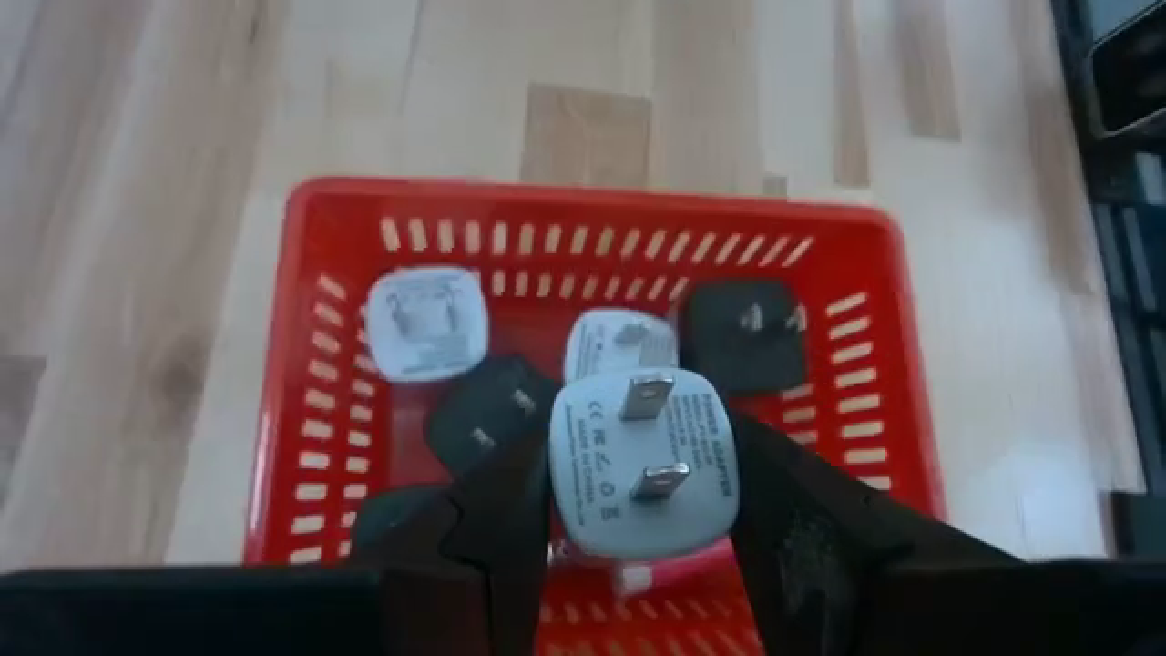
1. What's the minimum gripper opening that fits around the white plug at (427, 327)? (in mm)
30
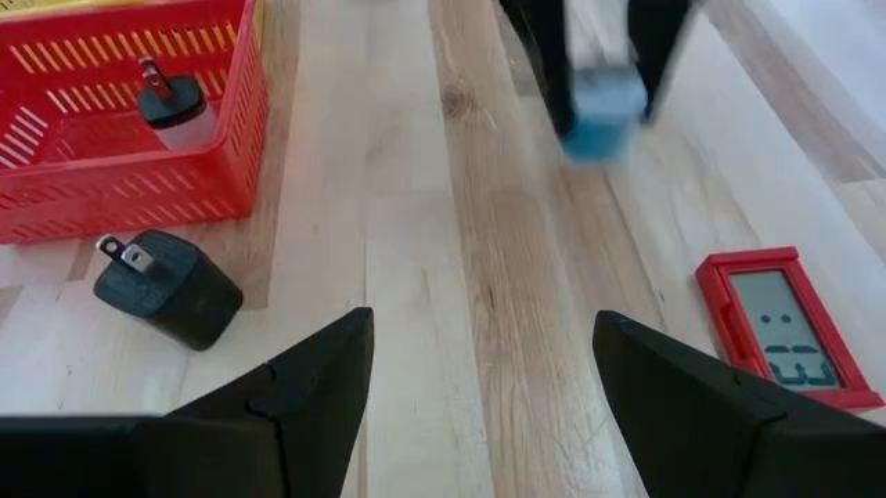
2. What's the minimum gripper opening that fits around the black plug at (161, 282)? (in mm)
31
